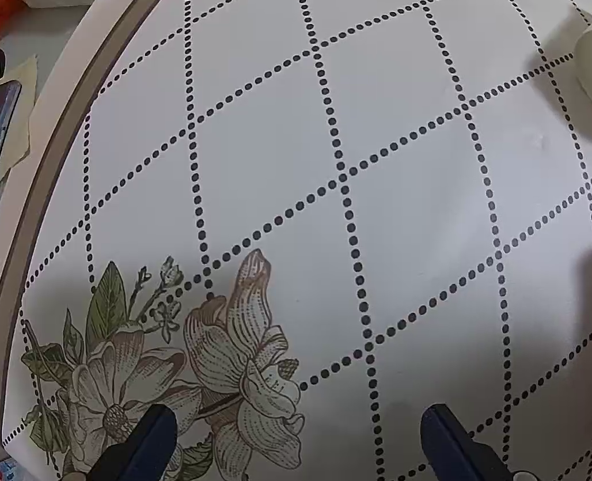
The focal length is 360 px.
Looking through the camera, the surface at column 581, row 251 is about 0.12 metres away.
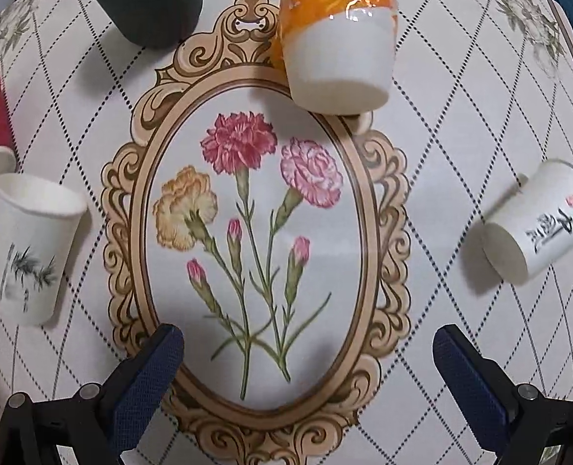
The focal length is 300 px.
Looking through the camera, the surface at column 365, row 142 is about 0.20 metres away.
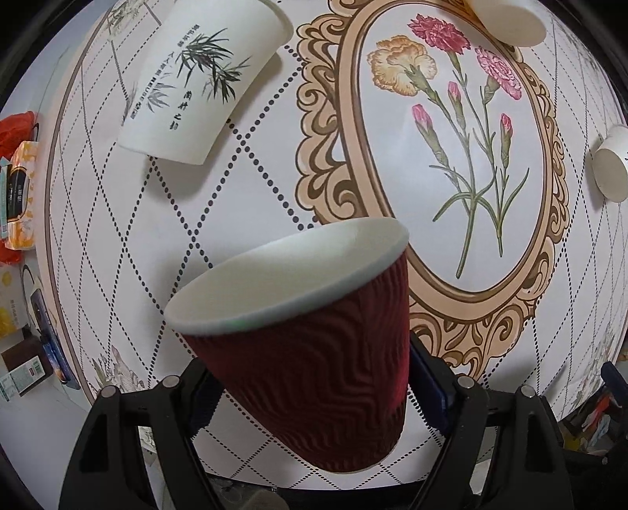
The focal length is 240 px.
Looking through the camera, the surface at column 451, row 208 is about 0.12 metres away.
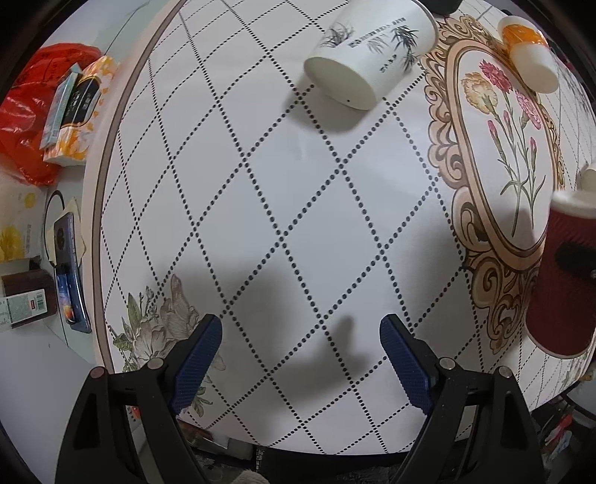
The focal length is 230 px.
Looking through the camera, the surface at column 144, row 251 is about 0.17 metres away.
